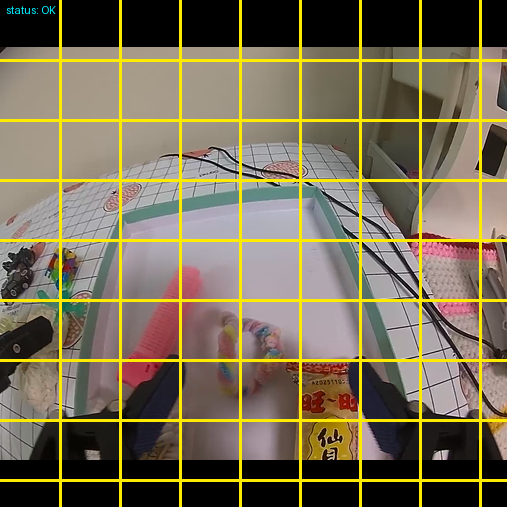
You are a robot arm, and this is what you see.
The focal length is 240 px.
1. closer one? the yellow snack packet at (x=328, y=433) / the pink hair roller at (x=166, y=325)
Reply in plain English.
Measured from the camera, the closer of the yellow snack packet at (x=328, y=433) and the pink hair roller at (x=166, y=325) is the yellow snack packet.
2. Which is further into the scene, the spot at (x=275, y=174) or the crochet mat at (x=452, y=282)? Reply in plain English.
As for the spot at (x=275, y=174) and the crochet mat at (x=452, y=282), the farther away is the spot at (x=275, y=174).
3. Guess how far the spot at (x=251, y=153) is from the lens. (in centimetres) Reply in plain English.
From where the picture was taken, the spot at (x=251, y=153) is about 39.5 centimetres away.
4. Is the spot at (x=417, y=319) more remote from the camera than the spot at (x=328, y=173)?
No
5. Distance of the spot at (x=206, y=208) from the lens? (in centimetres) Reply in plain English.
Looking through the camera, the spot at (x=206, y=208) is about 26.5 centimetres away.
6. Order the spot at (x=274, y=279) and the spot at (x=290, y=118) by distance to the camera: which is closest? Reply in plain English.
Comparing the spot at (x=274, y=279) and the spot at (x=290, y=118), the smaller distance from the camera belongs to the spot at (x=274, y=279).
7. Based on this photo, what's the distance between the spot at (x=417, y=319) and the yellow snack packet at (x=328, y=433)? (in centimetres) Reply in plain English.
The segment joining the spot at (x=417, y=319) and the yellow snack packet at (x=328, y=433) has a length of 13.9 centimetres.
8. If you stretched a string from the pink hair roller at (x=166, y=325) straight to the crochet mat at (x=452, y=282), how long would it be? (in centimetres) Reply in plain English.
The distance separating the pink hair roller at (x=166, y=325) and the crochet mat at (x=452, y=282) is roughly 30.5 centimetres.
